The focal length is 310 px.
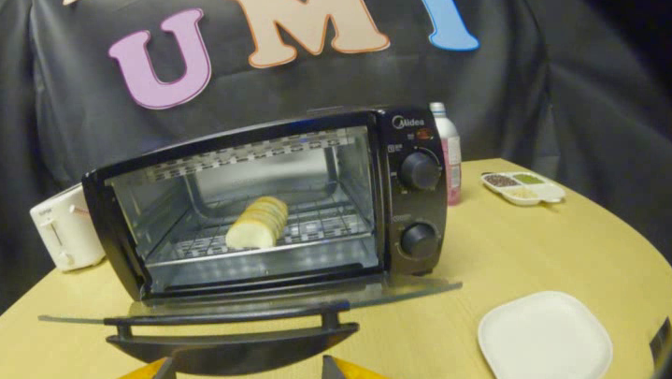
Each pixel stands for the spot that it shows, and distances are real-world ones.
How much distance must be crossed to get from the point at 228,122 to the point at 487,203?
2.061 ft

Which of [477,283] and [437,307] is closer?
[437,307]

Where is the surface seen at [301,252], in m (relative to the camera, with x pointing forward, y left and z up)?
(0.326, 0.037, -0.078)

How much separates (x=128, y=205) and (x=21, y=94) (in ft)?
2.907

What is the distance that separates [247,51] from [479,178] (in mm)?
642

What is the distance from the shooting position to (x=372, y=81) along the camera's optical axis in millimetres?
735

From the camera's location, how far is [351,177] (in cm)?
35.8

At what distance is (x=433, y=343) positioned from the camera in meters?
0.230

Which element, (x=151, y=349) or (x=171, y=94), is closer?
(x=151, y=349)

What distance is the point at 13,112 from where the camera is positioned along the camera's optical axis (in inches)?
19.91

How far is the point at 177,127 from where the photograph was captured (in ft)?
2.383

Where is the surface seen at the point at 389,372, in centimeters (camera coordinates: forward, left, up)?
(20.3, -5.3, -16.1)

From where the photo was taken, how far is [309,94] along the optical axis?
73.3 centimetres

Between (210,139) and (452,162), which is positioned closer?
(210,139)

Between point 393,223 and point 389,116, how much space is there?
0.110 m

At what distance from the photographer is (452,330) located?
242mm

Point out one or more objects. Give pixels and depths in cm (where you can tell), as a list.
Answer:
- pink-labelled bottle (446, 152)
- toaster oven (332, 207)
- white rounded-square plate (544, 351)
- door handle (230, 327)
- small divided tray (523, 187)
- white toaster (66, 229): 37.9 cm

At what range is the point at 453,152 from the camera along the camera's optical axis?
50.5 centimetres
